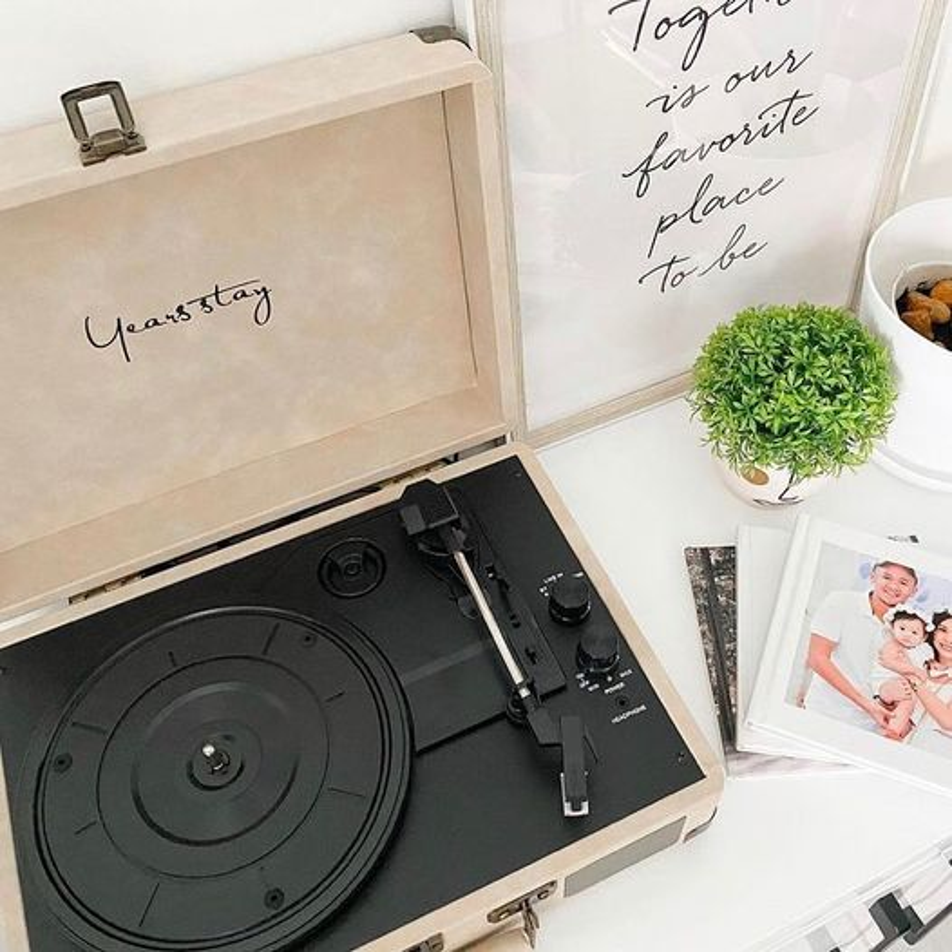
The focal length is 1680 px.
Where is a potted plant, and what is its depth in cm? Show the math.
Pixel: (791, 399)
Edge pixels: (721, 460), (869, 332)
Apparent size = √((869 − 721)² + (460 − 332)²) = 196 px
Real size ≈ 11.5 cm
Distance = focal length × real size ÷ apparent size = 1680 × 11.5 ÷ 196 = 98.6 cm
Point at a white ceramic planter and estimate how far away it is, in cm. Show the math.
Pixel: (768, 485)
Edge pixels: (723, 478), (822, 487)
Apparent size = √((822 − 723)² + (487 − 478)²) = 99 px
Real size ≈ 6.1 cm
Distance = focal length × real size ÷ apparent size = 1680 × 6.1 ÷ 99 = 103.5 cm
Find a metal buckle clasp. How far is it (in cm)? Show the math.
Pixel: (107, 136)
Edge pixels: (80, 87), (122, 154)
Apparent size = √((122 − 80)² + (154 − 87)²) = 79 px
Real size ≈ 3.8 cm
Distance = focal length × real size ÷ apparent size = 1680 × 3.8 ÷ 79 = 80.8 cm
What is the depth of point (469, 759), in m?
0.883
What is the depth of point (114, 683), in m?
0.906
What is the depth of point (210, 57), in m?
0.858
